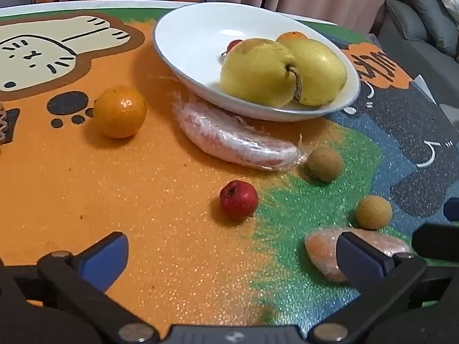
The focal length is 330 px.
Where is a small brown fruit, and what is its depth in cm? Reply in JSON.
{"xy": [325, 163], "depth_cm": 24.9}
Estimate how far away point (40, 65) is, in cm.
28.6
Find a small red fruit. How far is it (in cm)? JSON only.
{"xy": [238, 196], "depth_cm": 20.6}
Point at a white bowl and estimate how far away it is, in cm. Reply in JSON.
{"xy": [191, 37], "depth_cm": 33.6}
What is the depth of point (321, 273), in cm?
20.3
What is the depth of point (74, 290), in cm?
7.3
